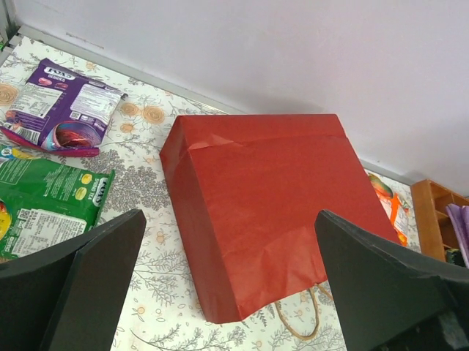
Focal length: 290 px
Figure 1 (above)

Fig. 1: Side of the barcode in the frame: left.
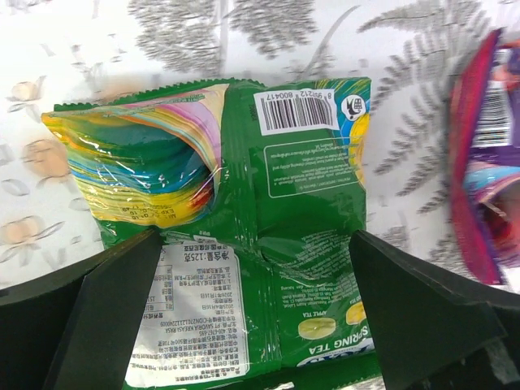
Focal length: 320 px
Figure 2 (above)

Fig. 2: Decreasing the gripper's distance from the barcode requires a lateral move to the right.
